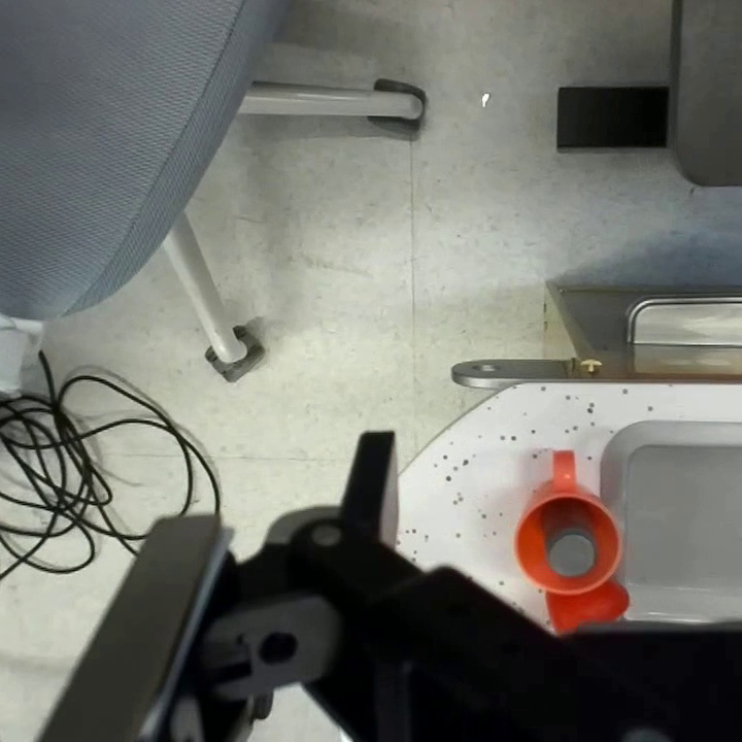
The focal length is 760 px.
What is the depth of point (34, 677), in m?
1.253
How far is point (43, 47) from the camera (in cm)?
54.3
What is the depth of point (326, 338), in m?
1.050
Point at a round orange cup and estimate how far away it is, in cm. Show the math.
Pixel: (563, 503)
Opposite edges: (535, 492), (595, 588)
Span in the image = sqrt((595 - 535)^2 + (588 - 492)^2) = 113 px
Real span: about 6.4 cm
Distance = focal length * real span / span in the image = 760 * 6.4 / 113 = 43.0 cm
